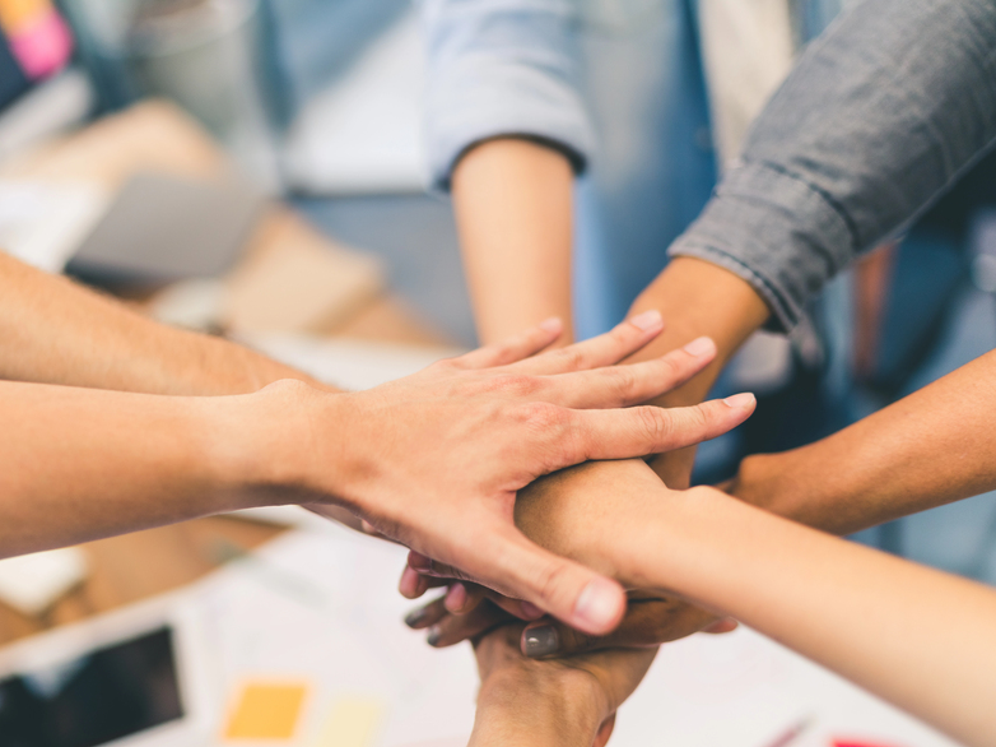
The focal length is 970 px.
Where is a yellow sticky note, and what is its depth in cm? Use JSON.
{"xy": [266, 711], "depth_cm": 72.8}
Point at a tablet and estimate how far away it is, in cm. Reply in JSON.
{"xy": [73, 710], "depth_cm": 73.4}
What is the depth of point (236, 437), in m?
0.56
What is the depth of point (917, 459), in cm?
62.3
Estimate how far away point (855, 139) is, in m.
0.70
